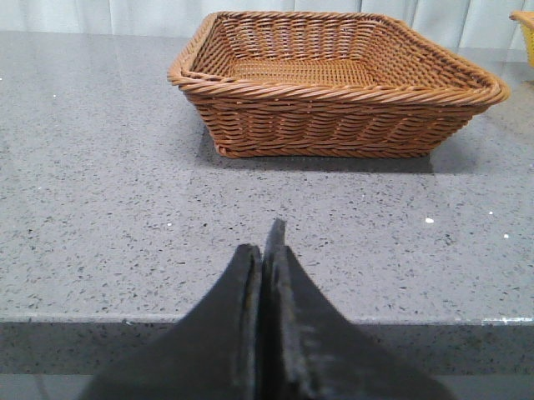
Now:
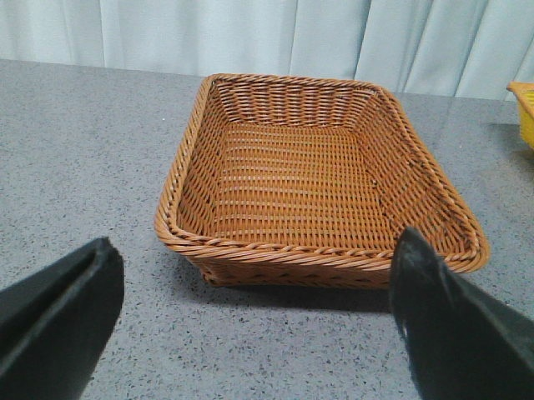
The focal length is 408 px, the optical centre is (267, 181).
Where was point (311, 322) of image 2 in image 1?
[331, 178]
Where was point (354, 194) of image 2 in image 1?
hidden
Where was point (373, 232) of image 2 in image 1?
hidden
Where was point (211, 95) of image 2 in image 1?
[217, 27]
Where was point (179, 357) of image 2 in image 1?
[198, 200]
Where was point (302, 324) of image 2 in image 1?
[322, 180]
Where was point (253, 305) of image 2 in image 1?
[270, 169]
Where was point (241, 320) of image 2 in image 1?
[259, 178]
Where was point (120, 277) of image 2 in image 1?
on the gripper
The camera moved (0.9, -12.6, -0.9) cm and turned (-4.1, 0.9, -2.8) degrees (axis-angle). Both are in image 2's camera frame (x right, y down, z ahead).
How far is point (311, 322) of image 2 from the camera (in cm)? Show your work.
In image 1: (331, 178)
Lens distortion: small
Without the rotation = (331, 178) rotated by (4.1, -0.9, 2.8) degrees = (325, 152)
Disparity in y = 152 - 322 = -170 px
Pixels from centre = 152 - 181 = -29 px
Depth = (focal length * move down - pixels from centre * move ahead) / disparity = (408 * (-12.6) - (-29) * (-0.9)) / (-170) = (-5140.8 - 26.1) / (-170) = -5166.9 / (-170) = 30.4 cm
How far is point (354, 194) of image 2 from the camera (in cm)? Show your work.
In image 1: hidden, so can't triangulate
Depth by eye: about 43.2 cm
